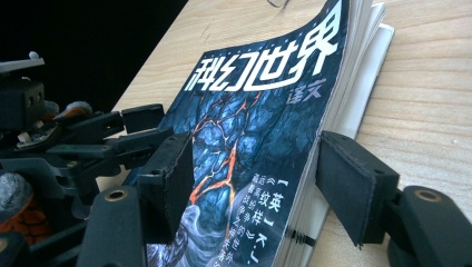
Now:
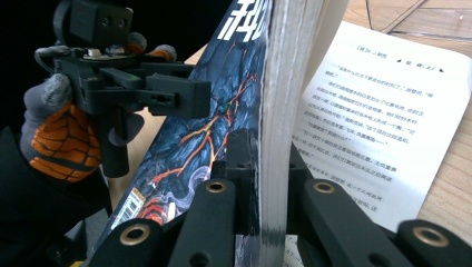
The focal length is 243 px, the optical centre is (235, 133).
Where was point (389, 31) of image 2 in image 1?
[289, 0]
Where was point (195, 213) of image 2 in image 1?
on the gripper
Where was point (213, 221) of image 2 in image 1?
on the gripper
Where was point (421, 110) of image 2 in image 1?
hidden
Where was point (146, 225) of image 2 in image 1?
on the gripper
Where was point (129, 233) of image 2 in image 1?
on the gripper
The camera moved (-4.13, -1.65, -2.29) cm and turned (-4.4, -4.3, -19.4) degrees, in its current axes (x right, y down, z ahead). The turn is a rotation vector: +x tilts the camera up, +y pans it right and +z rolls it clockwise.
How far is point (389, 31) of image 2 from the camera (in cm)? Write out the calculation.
Match in image 1: (289, 0)
Lens distortion: small
Without the rotation = (289, 0) rotated by (4.4, 4.3, 19.4) degrees = (359, 2)
Parallax in x = 359 - 389 = -30 px
Pixels from centre = 359 - 235 = 124 px
Depth = (focal length × move right - pixels from centre × move ahead) / parallax = (243 × (-4.13) - 124 × (-2.29)) / (-30) = (-1003.59 - (-283.96)) / (-30) = -719.63 / (-30) = 24.0 cm
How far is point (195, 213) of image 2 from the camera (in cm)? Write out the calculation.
Match in image 1: it moves with the camera, so can't triangulate
Depth ≈ 6.0 cm
